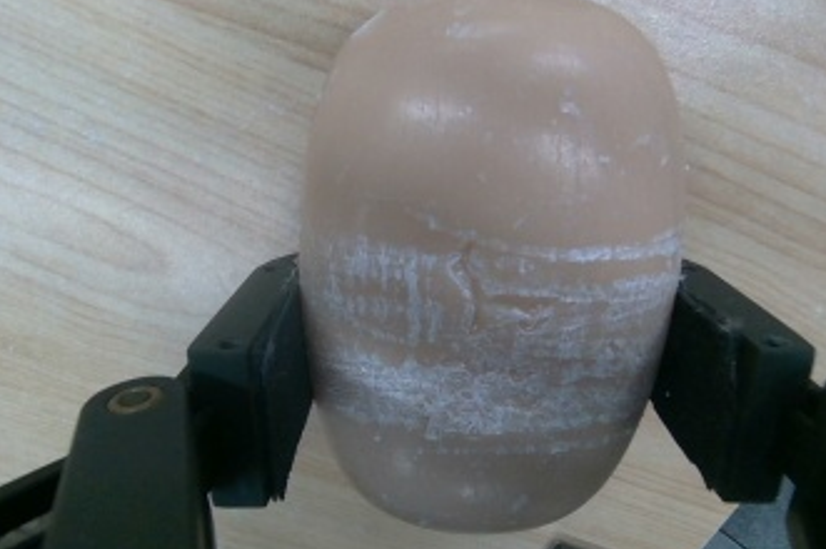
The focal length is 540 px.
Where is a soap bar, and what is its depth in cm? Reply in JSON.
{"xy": [492, 243], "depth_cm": 6.9}
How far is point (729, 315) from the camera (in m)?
0.075
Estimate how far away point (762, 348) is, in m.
0.068
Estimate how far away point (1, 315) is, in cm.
11.7
